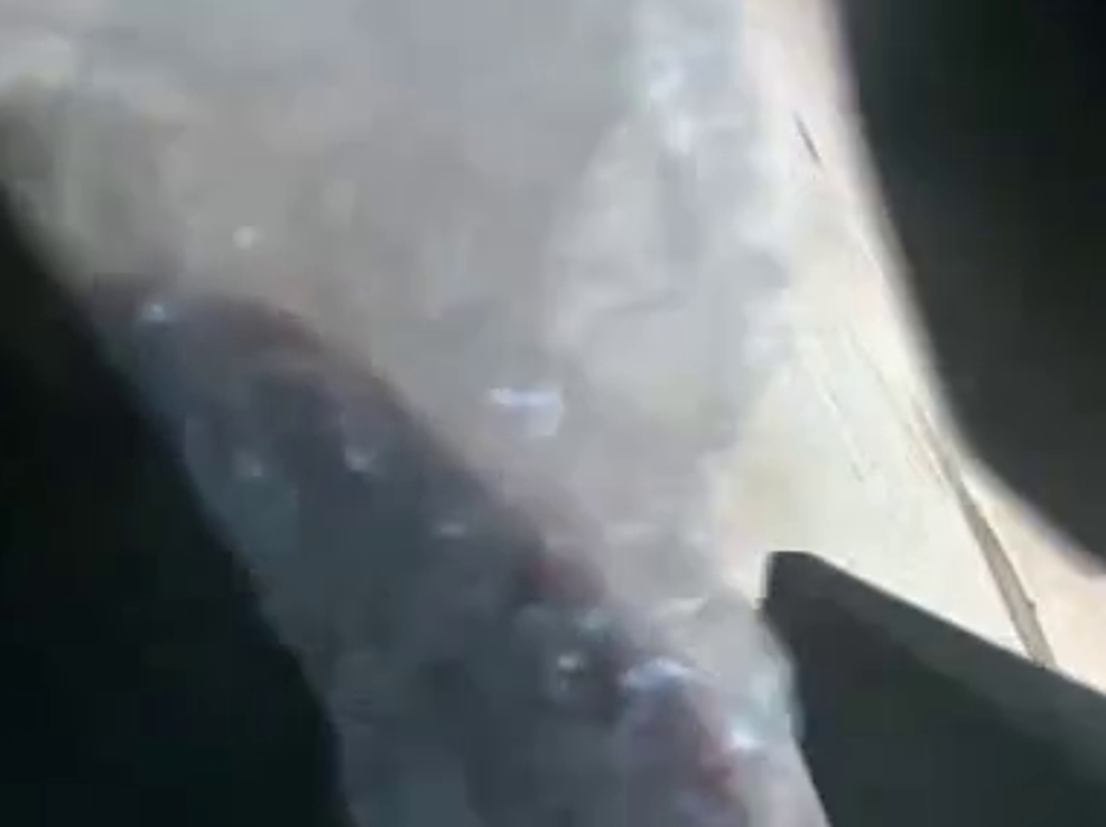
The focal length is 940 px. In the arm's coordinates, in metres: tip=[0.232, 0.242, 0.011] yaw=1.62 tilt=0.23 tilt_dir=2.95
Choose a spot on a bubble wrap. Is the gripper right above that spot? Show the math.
Bubble wrap: pixel (523, 625)
Going straight down, the gripper lands at: (537, 549)
Offset right in the image ≈ -0.001 m
Offset up in the image ≈ -0.010 m
Image right, in the arm's axes = (cos(yaw), sin(yaw)) = (cos(1.62), sin(1.62)) = (-0.049, 0.999)
Image up, in the arm's axes = (-sin(yaw), cos(yaw)) = (-0.999, -0.049)
Move = offset right × image right + offset up × image up = -0.001 × (-0.049, 0.999) + (-0.010) × (-0.999, -0.049) = (0.010, -0.001) m
Target = tip + move = (0.232, 0.242) + (0.010, -0.001) = (0.242, 0.241) m
Length of the move = √(0.010² + (-0.001)²) = 0.010 m
Lined up (within 0.02 m)? 0.010 < 0.02, so yes
